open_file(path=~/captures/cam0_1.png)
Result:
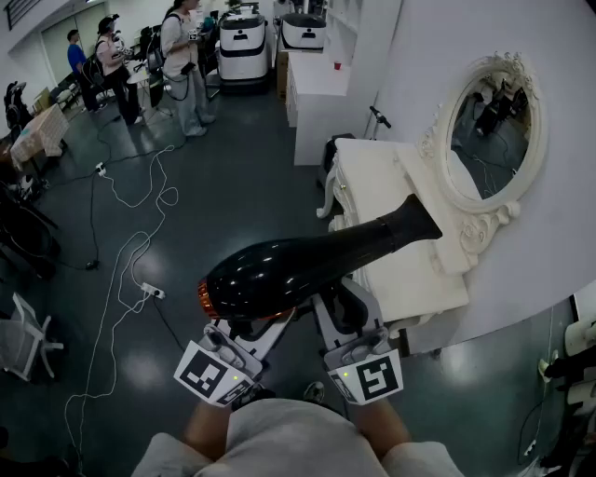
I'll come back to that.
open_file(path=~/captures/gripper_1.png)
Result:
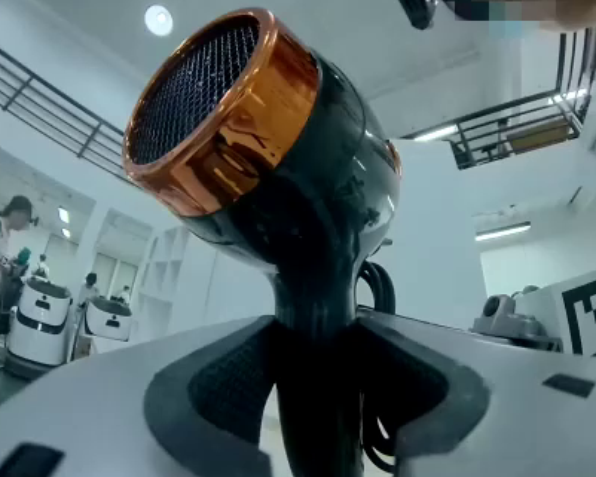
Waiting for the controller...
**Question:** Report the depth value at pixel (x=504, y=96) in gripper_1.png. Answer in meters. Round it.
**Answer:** Depth: 3.0 metres.

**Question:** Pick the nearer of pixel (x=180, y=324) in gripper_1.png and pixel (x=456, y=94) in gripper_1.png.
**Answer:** Closer: pixel (x=180, y=324) in gripper_1.png

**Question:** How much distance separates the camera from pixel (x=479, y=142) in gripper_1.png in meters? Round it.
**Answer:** That's 2.5 metres.

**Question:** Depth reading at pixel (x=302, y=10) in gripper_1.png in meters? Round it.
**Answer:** I'd estimate 2.5 metres.

